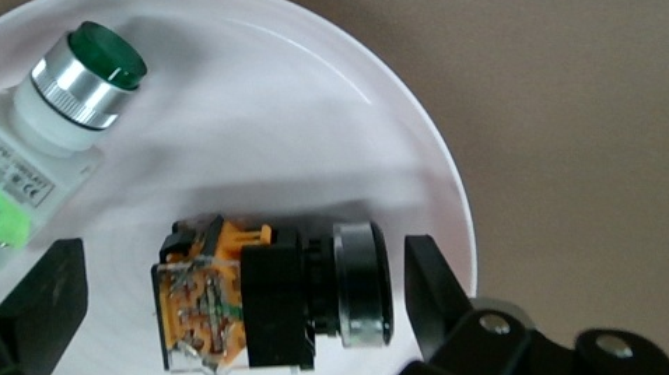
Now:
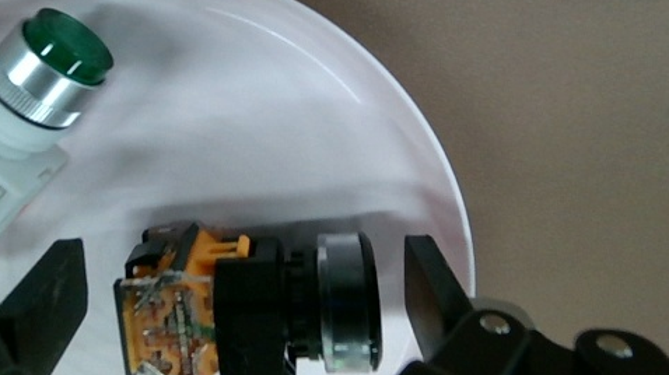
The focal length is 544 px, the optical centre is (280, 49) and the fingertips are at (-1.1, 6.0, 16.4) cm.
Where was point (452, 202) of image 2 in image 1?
[455, 191]
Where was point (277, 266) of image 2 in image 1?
[297, 252]
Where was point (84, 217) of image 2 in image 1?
[120, 210]
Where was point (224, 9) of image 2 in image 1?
[245, 19]
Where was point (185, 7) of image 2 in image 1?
[209, 19]
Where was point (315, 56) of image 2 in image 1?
[328, 61]
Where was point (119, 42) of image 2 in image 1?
[151, 51]
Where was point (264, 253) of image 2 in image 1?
[285, 241]
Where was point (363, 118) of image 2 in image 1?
[372, 117]
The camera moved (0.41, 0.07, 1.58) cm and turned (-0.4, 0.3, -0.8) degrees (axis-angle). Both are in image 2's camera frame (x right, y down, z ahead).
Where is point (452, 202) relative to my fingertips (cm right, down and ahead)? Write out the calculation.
Match in image 1: (455, 191)
Lens distortion: small
Corrected for the turn = (455, 191) rotated by (0.4, -0.3, 0.8) degrees = (450, 189)
Parallax in y = 189 - 202 = -13 px
Pixels from centre = 189 - 49 = 140 px
Depth = (focal length * move down - pixels from centre * move ahead) / parallax = (544 * 0.07 - 140 * 1.58) / (-13) = (38.08 - 221.2) / (-13) = -183.12 / (-13) = 14.1 cm
Right of the camera = (x - centre x) * depth / focal length = (452 - 280) * 14.1 / 544 = 4.5 cm
Down from the camera = (y - centre y) * depth / focal length = (202 - 49) * 14.1 / 544 = 4.0 cm
From the fingertips = (right, down, depth) - fingertips = (4.5, 4.0, 14.1) - (-1.1, 6.0, 16.4) = (5.6, -2.0, -2.3) cm
If I closed now, would that point be between the fingertips? no
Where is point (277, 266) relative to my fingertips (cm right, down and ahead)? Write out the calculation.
Match in image 1: (297, 252)
Lens distortion: small
Corrected for the turn = (297, 252) rotated by (0.4, -0.3, 0.8) degrees = (291, 248)
Parallax in y = 248 - 266 = -18 px
Pixels from centre = 248 - 49 = 199 px
Depth = (focal length * move down - pixels from centre * move ahead) / parallax = (544 * 0.07 - 199 * 1.58) / (-18) = (38.08 - 314.42) / (-18) = -276.34 / (-18) = 15.4 cm
Right of the camera = (x - centre x) * depth / focal length = (277 - 280) * 15.4 / 544 = -0.1 cm
Down from the camera = (y - centre y) * depth / focal length = (266 - 49) * 15.4 / 544 = 6.1 cm
From the fingertips = (right, down, depth) - fingertips = (-0.1, 6.1, 15.4) - (-1.1, 6.0, 16.4) = (1.0, 0.1, -1.0) cm
If I closed now, would that point be between the fingertips? yes
